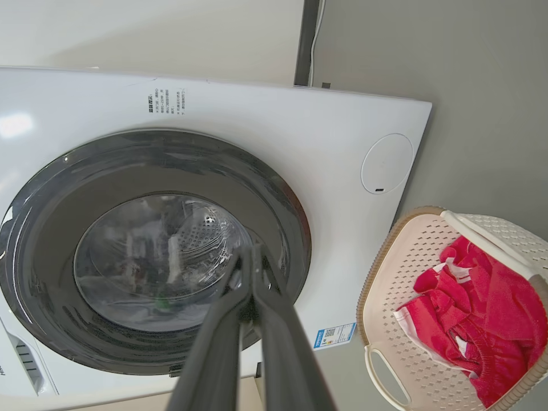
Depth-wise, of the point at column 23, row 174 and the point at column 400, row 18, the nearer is the point at column 23, row 174.
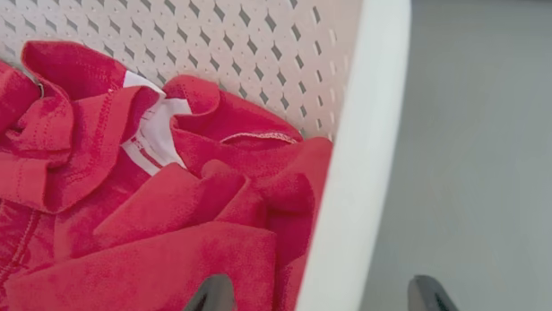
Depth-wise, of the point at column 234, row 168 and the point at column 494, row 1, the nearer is the point at column 234, row 168.
